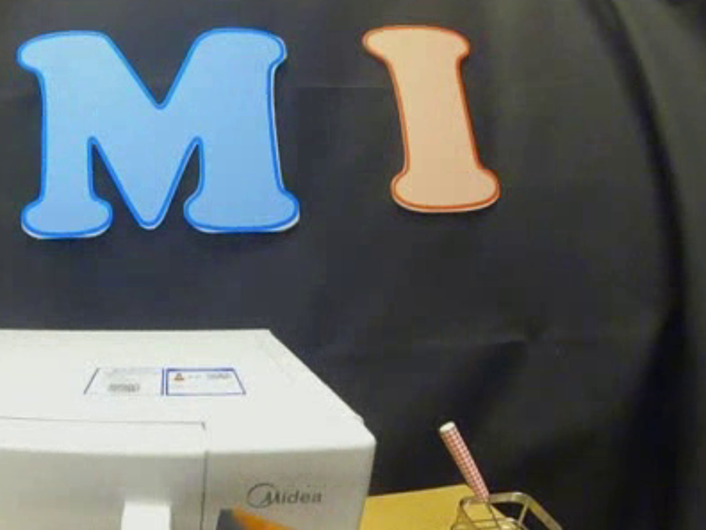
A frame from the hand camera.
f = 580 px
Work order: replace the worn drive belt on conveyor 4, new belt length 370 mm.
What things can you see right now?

I can see two large letters on a black cloth, a white appliance, a wire basket and a stick with a checked pattern.

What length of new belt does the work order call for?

It calls for a belt 370 mm long.

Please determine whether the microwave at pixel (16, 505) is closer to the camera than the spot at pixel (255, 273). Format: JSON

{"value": true}

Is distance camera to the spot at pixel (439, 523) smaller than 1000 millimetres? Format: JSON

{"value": true}

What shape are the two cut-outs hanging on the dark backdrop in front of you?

Capital letters

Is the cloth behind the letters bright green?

No, it's black.

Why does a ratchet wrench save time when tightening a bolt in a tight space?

It turns the bolt in one direction and swings back freely, so you don't have to lift it off and reposition it.

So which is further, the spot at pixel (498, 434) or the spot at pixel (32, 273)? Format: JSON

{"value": "spot at pixel (498, 434)"}

